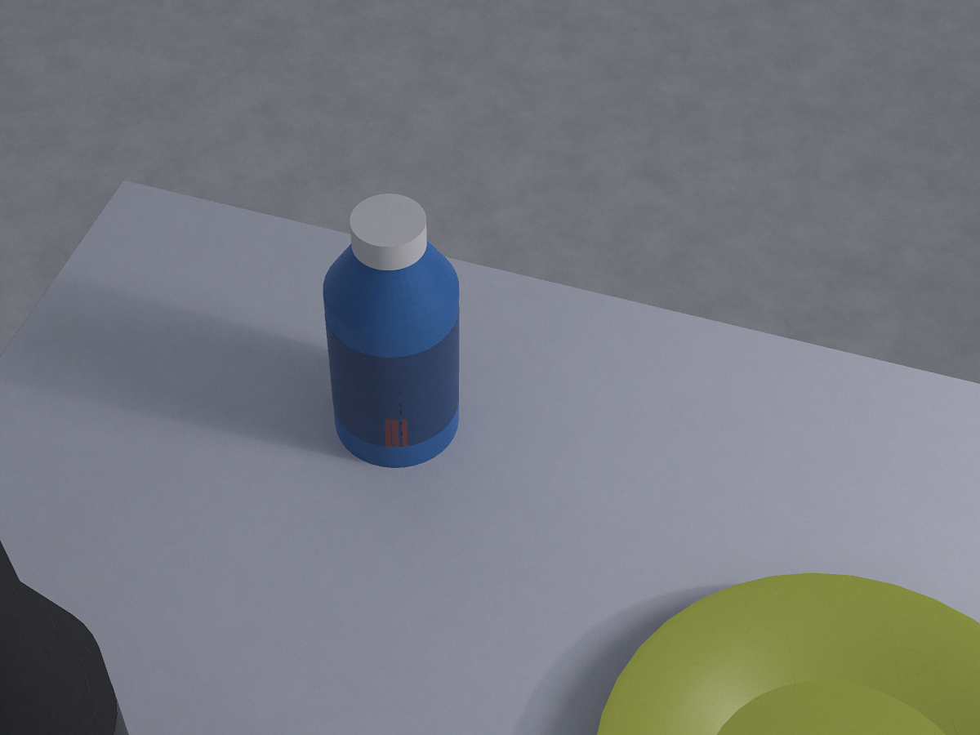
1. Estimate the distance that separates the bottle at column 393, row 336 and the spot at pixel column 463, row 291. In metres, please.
0.14 metres.
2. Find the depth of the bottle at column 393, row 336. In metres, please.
0.62 metres.
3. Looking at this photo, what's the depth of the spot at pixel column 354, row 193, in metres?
2.19 metres.
